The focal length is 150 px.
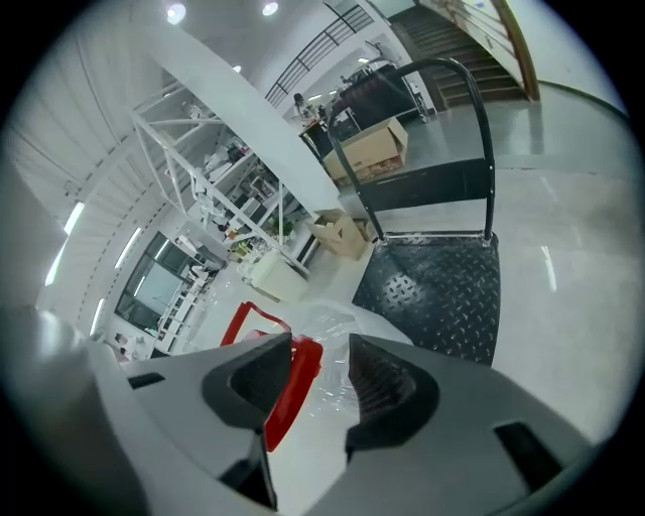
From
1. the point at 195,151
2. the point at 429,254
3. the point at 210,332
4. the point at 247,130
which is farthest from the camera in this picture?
the point at 210,332

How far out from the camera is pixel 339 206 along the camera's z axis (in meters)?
1.277

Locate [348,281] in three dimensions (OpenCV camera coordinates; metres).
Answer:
(0.207, 0.134, 1.050)

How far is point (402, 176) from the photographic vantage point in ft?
1.504

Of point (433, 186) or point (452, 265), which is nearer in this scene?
point (433, 186)

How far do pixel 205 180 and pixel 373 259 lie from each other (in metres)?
1.130

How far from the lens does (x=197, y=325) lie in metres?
3.120

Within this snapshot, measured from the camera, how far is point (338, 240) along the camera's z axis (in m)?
1.019

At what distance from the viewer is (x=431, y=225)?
2.828ft

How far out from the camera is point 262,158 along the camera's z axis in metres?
0.964

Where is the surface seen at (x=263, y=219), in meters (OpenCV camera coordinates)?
(-0.426, -0.336, 1.120)

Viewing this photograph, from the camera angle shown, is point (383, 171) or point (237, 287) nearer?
point (383, 171)

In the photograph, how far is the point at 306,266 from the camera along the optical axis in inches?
57.19

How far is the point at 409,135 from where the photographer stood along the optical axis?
1.199 m

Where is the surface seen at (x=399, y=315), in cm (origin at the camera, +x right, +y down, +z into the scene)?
(32.2, 21.3, 54.7)

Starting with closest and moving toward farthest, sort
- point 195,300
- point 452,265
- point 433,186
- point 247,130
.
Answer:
point 433,186
point 452,265
point 247,130
point 195,300

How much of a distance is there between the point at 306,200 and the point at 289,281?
26.47 inches

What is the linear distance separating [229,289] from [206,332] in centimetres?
99.6

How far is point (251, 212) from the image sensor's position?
107.9 centimetres

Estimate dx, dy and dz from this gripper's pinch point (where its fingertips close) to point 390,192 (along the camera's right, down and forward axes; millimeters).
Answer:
(289, -326, 429)

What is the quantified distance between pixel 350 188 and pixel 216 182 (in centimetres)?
101.7

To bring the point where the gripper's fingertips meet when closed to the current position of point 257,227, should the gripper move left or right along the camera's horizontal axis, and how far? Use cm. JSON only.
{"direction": "left", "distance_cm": 43.3}

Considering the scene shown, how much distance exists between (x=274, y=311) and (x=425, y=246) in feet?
4.258

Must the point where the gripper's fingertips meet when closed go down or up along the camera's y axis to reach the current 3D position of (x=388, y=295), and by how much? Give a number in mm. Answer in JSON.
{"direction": "down", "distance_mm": 93}

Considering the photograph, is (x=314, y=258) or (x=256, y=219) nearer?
(x=256, y=219)

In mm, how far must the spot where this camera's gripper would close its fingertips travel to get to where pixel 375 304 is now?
612

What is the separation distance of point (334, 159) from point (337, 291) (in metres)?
1.064
